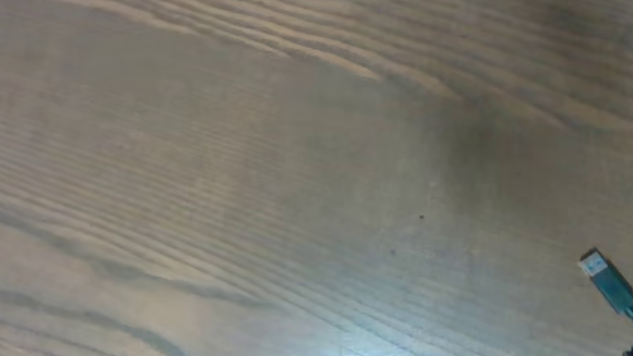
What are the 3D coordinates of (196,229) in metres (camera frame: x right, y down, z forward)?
(-0.089, 0.040, 0.379)

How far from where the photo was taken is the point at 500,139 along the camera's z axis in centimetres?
32.9

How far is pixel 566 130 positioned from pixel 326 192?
0.569 feet

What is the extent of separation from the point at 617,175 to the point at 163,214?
330 mm

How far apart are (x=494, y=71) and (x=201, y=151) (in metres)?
0.228

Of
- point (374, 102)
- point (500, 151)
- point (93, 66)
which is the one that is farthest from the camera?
point (93, 66)

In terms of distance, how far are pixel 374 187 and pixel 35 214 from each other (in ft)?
0.911

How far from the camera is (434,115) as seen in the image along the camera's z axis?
34.6cm

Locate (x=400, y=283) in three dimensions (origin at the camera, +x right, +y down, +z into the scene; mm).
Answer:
(58, 73, 329)

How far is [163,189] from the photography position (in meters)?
0.393

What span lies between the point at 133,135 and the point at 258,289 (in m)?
0.162

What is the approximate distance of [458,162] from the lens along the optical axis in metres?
0.334

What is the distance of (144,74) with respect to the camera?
41.9 centimetres

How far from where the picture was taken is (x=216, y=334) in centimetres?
35.8

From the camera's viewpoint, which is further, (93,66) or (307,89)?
(93,66)

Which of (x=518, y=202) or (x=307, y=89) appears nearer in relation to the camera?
(x=518, y=202)

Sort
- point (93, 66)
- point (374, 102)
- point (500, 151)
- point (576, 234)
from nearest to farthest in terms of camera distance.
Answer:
point (576, 234), point (500, 151), point (374, 102), point (93, 66)

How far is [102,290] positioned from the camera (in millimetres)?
390

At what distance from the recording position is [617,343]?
28.2 cm

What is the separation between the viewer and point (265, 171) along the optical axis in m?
0.373

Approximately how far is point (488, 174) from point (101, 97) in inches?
12.41

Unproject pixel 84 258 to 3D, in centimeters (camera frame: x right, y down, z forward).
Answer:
(-17.9, 6.3, 40.0)

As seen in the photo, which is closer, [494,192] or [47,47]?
[494,192]
